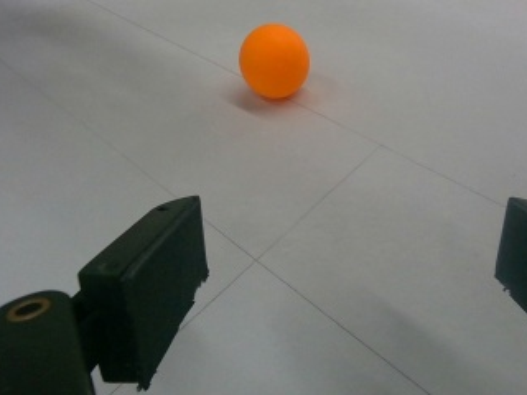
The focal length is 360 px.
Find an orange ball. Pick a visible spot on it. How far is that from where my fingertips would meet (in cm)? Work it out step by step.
Where the fingertips would meet: pixel (345, 218), depth ≈ 11.2 cm
Orange ball: pixel (275, 58), depth ≈ 18.9 cm
Ahead = object depth - fingertip depth = 18.9 - 11.2 = 7.7 cm
Right of the fingertips ≈ -3.1 cm
Down from the fingertips ≈ -8.0 cm
Straight-line distance = √(ahead² + right² + down²) = √(7.7² + (-3.1)² + (-8.0)²) = 11.5 cm
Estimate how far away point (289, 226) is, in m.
0.154
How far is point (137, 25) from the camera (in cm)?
28.1
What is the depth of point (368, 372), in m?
0.116
